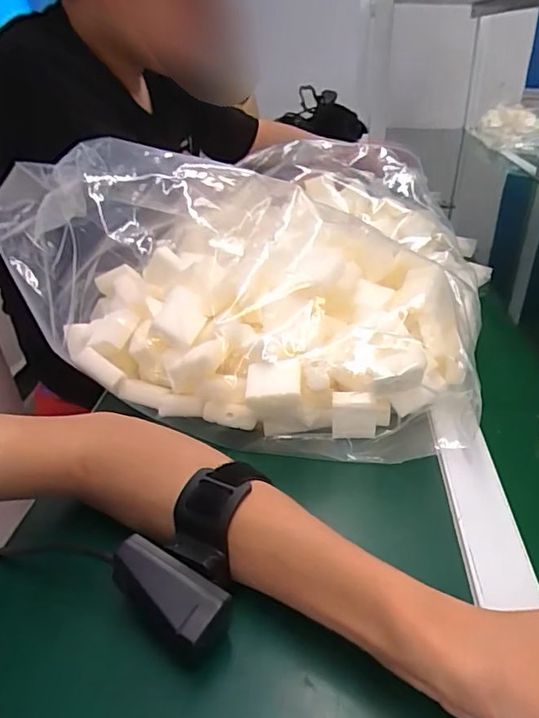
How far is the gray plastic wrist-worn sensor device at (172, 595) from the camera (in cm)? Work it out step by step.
Endpoints: (112, 559), (223, 634)
Real size ≈ 6.9 cm
Size in the image = √((223 − 112)² + (634 − 559)²) = 134 px
Focal length ≈ 520 px
Distance = focal length × real size ÷ size in the image = 520 × 6.9 ÷ 134 = 26.8 cm
